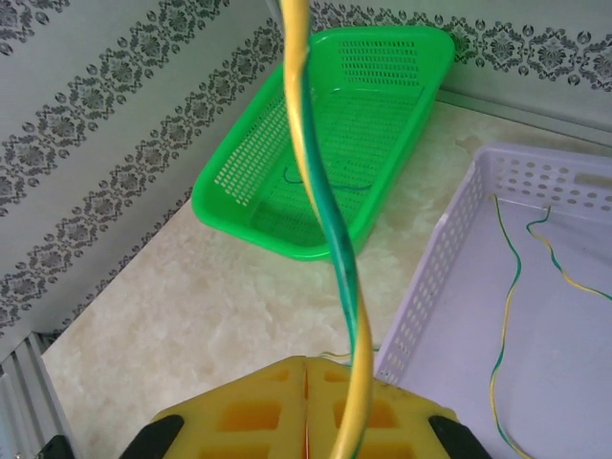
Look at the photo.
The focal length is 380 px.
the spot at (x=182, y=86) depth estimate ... 64.1 cm
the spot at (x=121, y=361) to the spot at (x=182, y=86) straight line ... 45.3 cm
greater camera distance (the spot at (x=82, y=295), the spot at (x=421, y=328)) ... The spot at (x=82, y=295)
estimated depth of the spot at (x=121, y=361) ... 54.4 cm
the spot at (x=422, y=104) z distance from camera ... 44.1 cm
